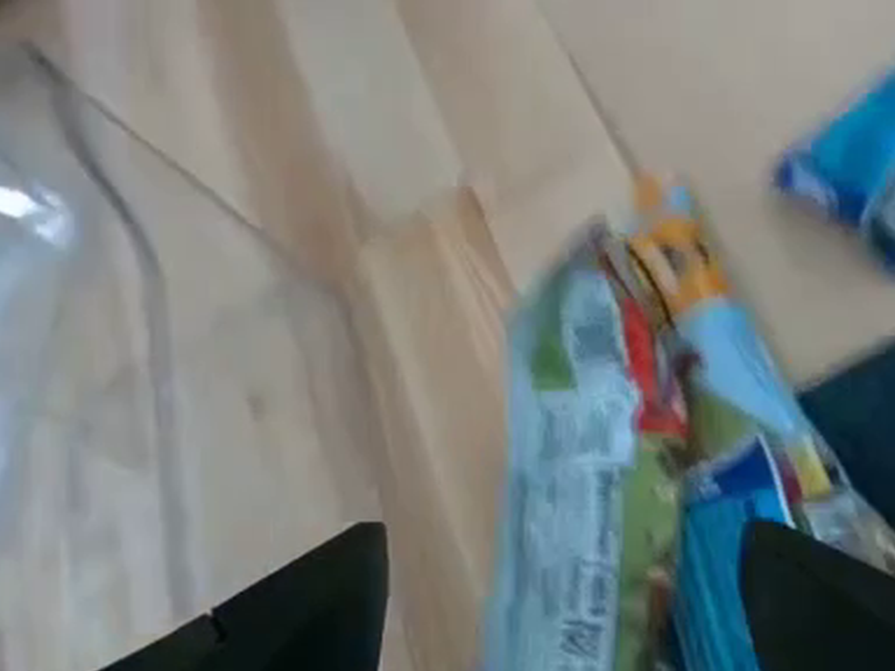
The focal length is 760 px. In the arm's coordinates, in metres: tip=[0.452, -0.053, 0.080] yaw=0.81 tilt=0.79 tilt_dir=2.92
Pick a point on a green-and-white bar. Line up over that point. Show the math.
Green-and-white bar: at (569, 467)
Spot straight below the gripper: (630, 576)
Gap right in the picture ≈ -0.011 m
Gap up in the picture ≈ 0.021 m
Picture right, in the arm's axes = (cos(yaw), sin(yaw)) = (cos(0.81), sin(0.81)) = (0.689, 0.724)
Picture up, in the arm's axes = (-sin(yaw), cos(yaw)) = (-0.724, 0.689)
Move = gap right · picture right + gap up · picture up = -0.011 · (0.689, 0.724) + 0.021 · (-0.724, 0.689) = (-0.023, 0.007) m
Goal = tip + move = (0.452, -0.053) + (-0.023, 0.007) = (0.429, -0.046) m
Length of the move = √((-0.023)² + 0.007²) = 0.024 m
Already lined up (within 0.02 m)? 0.024 ≥ 0.02, so no
